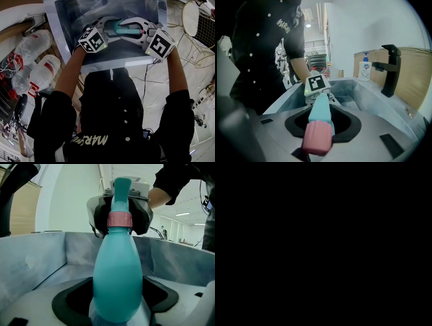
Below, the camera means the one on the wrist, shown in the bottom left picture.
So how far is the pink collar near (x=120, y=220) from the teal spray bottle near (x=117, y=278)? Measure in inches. 2.3 inches
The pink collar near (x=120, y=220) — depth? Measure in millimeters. 66 millimeters
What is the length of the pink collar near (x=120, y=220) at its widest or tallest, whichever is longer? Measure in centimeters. 2.6 centimeters
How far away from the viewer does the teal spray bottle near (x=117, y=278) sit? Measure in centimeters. 6.1 centimeters
